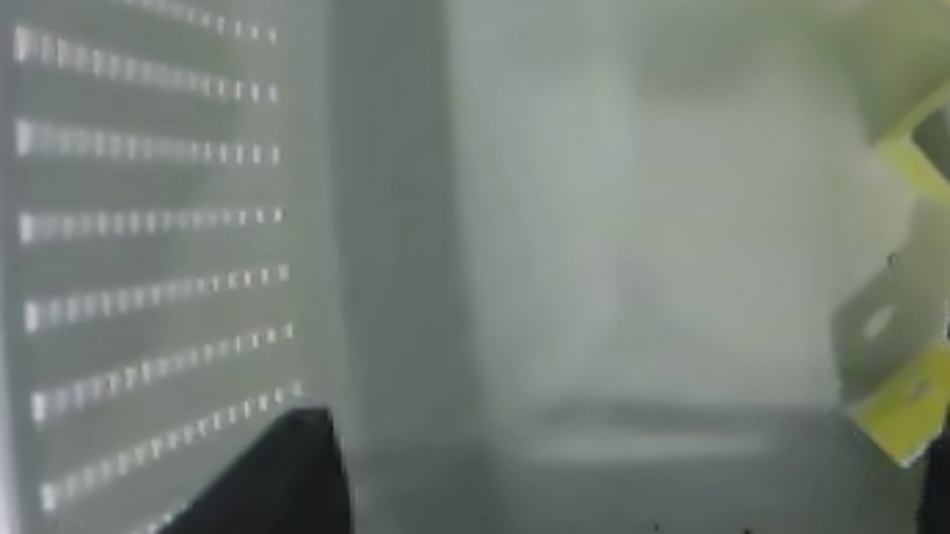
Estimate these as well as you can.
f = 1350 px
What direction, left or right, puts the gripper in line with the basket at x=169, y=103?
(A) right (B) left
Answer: B
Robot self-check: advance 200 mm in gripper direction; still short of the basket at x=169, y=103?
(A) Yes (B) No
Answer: B
